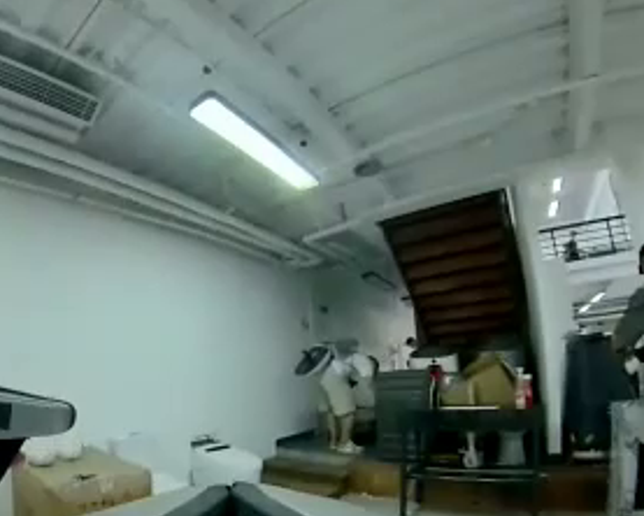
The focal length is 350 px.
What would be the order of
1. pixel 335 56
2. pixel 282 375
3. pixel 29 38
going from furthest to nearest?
pixel 282 375 → pixel 335 56 → pixel 29 38

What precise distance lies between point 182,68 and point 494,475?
3.587m

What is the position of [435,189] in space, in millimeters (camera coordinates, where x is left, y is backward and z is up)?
(-1093, -3450, 659)

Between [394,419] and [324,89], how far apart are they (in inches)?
112.45

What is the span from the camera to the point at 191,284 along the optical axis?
10.413 feet

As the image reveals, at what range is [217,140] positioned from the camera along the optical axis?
2.656m

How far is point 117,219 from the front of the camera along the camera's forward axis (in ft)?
8.501

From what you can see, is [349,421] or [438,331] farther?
[438,331]

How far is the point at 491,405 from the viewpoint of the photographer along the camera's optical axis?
2.637 m

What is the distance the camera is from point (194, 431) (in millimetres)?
2762

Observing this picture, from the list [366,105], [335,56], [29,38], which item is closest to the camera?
[29,38]

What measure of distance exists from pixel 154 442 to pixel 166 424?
31.4cm

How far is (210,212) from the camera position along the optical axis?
119.22 inches

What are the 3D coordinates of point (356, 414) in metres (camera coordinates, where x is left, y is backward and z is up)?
(-0.460, -3.882, -1.790)

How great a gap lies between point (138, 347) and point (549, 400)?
11.508 ft

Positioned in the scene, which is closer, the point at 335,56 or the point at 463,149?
the point at 335,56

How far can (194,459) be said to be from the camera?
8.550 ft

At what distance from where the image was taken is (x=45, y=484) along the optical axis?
1.122 meters

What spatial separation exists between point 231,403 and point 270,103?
2.761 metres

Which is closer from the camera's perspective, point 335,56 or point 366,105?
point 335,56

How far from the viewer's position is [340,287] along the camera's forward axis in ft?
19.386

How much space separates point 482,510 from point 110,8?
13.838 ft

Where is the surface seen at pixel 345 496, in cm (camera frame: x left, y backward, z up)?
(-31.8, -289.6, -219.8)
